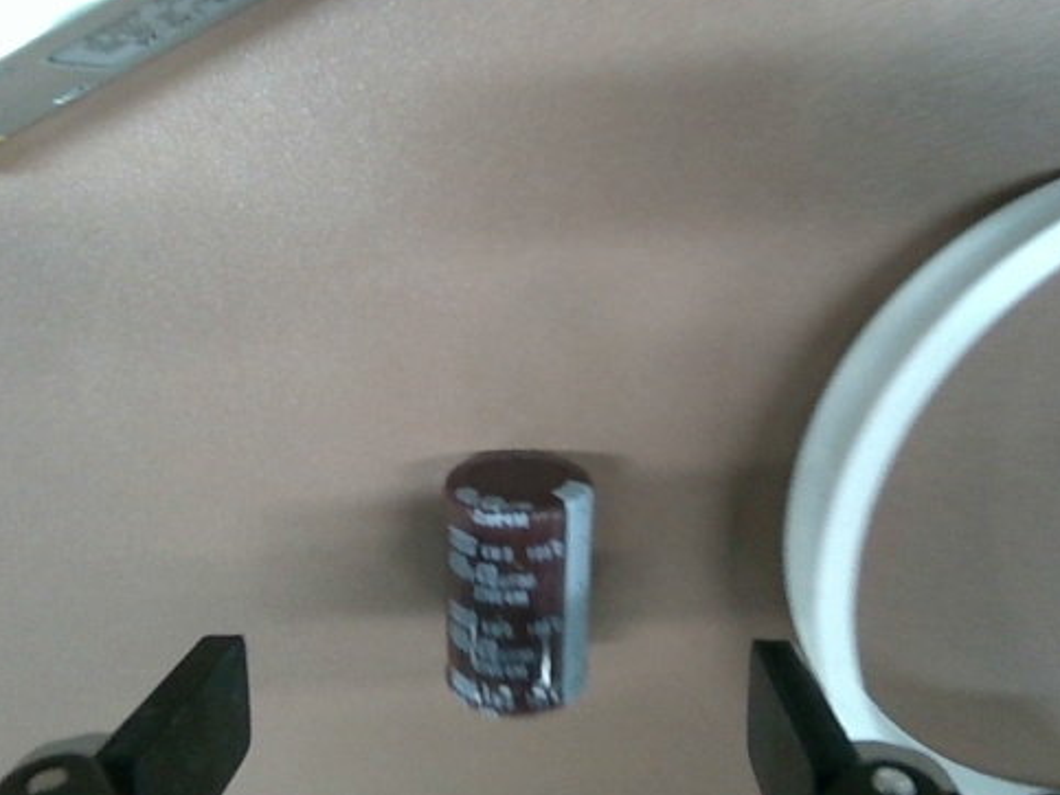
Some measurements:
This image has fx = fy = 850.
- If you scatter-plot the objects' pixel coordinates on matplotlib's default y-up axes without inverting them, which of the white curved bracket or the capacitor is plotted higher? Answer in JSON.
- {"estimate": "the capacitor"}
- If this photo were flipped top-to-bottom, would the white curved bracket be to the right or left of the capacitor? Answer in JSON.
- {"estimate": "right"}
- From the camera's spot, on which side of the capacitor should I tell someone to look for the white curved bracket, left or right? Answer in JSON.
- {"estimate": "right"}
